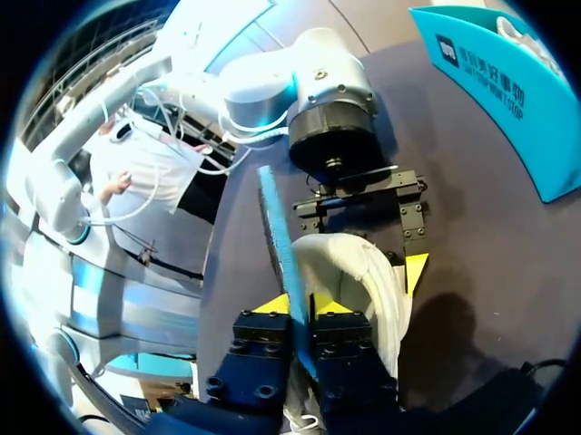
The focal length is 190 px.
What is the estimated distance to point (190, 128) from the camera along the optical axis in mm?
2041

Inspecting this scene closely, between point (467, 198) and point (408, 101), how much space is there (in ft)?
0.665

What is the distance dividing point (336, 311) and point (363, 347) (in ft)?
0.090

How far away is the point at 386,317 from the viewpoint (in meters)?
0.096

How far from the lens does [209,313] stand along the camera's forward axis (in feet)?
1.164

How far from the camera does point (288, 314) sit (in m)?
0.090

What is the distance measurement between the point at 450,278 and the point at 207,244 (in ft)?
8.105

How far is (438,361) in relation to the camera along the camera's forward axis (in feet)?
0.358

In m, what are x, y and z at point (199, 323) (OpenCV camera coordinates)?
(-0.252, 0.243, 0.368)

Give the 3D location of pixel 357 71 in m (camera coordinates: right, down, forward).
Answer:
(0.062, -0.176, 0.163)

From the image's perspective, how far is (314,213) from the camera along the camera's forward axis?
0.634ft

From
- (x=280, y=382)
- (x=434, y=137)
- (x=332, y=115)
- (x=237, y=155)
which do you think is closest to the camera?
(x=280, y=382)

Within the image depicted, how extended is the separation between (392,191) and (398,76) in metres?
0.336

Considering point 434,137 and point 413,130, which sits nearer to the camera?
point 434,137

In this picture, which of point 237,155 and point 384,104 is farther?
point 237,155

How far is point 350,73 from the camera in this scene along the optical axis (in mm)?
159

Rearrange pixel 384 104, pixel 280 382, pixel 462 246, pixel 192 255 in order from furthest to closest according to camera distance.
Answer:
pixel 192 255
pixel 384 104
pixel 462 246
pixel 280 382

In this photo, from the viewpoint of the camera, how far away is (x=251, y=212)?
38.9 cm

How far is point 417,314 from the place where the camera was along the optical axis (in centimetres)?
14.5

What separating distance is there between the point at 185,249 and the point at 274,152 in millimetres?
2084

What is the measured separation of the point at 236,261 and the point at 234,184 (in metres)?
0.246

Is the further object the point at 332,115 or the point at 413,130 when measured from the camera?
the point at 413,130

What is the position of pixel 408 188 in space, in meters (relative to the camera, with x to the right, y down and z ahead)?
(0.088, -0.029, 0.142)
